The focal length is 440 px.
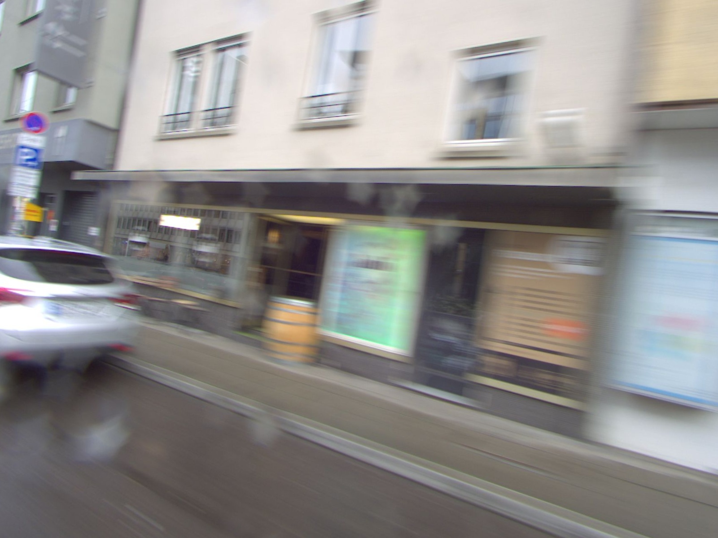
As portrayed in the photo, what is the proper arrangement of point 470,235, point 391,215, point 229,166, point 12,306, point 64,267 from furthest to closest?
1. point 229,166
2. point 391,215
3. point 470,235
4. point 64,267
5. point 12,306

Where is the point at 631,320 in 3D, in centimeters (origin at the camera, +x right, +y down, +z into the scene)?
(280, 51, 452)

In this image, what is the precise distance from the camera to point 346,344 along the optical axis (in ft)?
21.8

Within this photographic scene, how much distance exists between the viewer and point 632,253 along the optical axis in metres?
4.82

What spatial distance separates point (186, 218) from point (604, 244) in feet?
25.7

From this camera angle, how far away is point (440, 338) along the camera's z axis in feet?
20.2

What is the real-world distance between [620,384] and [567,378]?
510 millimetres

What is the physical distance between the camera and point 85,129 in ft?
35.1

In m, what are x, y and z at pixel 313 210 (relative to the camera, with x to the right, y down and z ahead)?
(-0.75, -0.94, 7.34)

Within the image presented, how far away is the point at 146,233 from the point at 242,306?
557cm

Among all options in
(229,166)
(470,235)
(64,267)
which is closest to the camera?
(64,267)

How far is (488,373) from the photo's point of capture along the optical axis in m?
5.39

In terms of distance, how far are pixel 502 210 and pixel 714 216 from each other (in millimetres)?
2094

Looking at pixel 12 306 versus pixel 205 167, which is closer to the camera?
pixel 12 306

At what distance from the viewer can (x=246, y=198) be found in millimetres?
8320

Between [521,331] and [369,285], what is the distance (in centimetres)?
222

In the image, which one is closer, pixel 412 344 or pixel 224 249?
pixel 412 344

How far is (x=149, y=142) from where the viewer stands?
1042 cm

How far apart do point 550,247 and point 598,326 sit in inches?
39.9

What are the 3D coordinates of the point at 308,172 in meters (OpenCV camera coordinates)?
(-0.71, -1.31, 6.35)

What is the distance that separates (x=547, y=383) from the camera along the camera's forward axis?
502 centimetres

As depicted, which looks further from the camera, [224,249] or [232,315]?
[224,249]

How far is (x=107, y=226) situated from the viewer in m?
11.0
